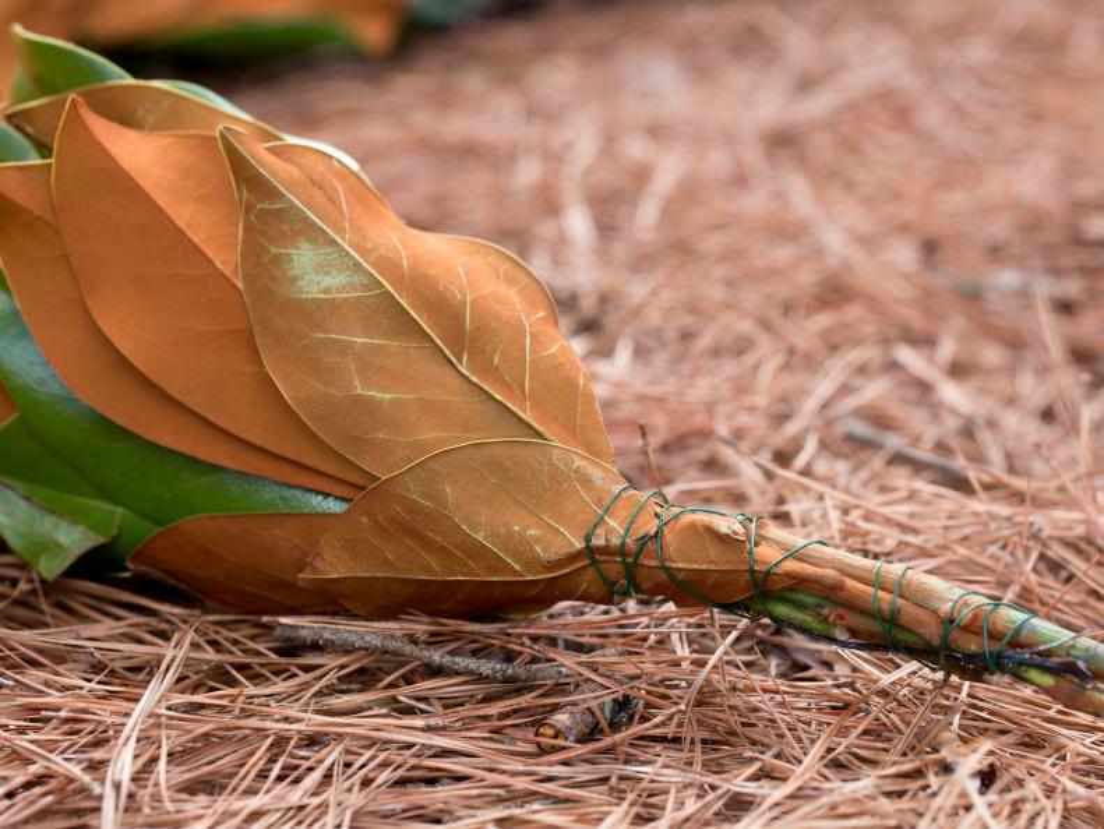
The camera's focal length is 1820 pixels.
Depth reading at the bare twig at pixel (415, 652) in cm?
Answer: The bare twig at pixel (415, 652) sits about 52.7 cm away.
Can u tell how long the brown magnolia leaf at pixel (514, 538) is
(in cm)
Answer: About 13.1 cm, I think.
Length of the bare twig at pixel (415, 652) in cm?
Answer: 8.6 cm, roughly.
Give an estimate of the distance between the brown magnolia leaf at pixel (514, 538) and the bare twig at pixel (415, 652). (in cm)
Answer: Approximately 4.7 cm.
